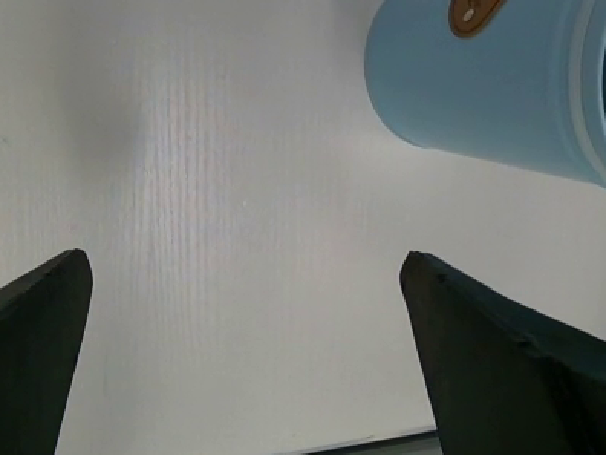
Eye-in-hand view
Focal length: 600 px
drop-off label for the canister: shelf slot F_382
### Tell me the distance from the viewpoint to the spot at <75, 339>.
13.6 centimetres.

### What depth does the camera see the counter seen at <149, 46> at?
28.5 centimetres.

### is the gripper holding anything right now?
no, there's nothing between its fingers.

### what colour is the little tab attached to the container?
brown

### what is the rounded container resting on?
it's lying on a pale surface with a wood-grain look.

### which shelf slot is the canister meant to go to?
F_382

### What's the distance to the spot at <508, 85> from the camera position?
24.5 centimetres.

